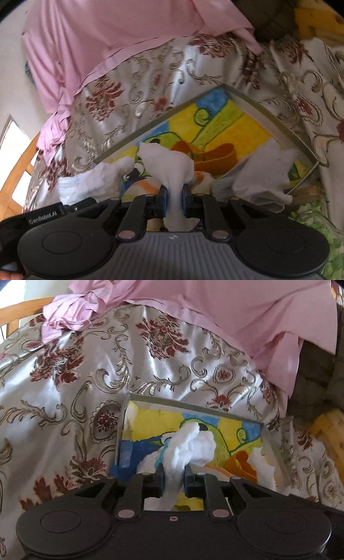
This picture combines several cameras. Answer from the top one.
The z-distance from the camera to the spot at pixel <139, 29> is 22.5 in.
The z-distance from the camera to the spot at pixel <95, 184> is 6.8 in.
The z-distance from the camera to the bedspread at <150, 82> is 15.0 in.
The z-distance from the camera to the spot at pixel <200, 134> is 11.4 in.
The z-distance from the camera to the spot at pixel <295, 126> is 8.3 in.
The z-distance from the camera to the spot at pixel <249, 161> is 5.2 in.
